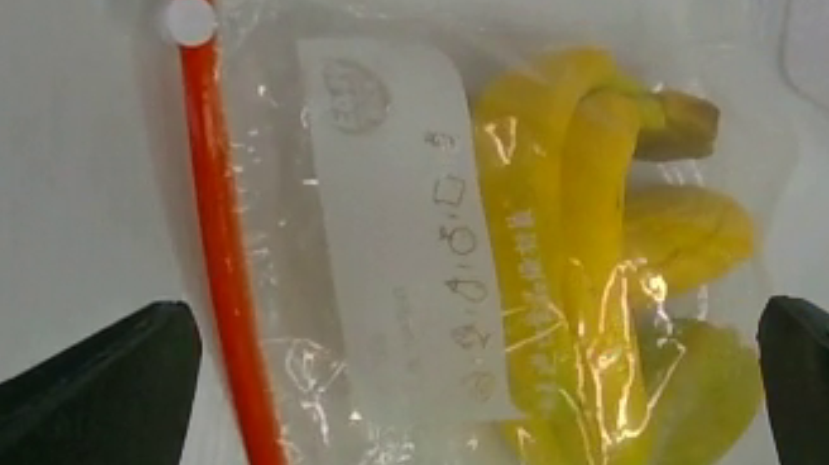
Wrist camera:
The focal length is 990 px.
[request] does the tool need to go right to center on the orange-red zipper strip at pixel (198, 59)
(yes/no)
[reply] No.
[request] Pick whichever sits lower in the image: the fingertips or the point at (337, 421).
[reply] The point at (337, 421).
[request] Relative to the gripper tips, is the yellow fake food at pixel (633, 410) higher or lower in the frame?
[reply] Lower.
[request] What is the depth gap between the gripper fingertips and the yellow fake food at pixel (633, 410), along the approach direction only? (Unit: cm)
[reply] 8.8 centimeters.
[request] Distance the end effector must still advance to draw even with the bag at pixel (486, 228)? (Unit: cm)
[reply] 12.3 centimeters.
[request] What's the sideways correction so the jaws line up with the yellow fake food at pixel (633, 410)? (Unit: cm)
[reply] 5.7 centimeters right.
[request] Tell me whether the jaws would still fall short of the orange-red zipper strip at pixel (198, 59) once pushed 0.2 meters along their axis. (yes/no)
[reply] No.
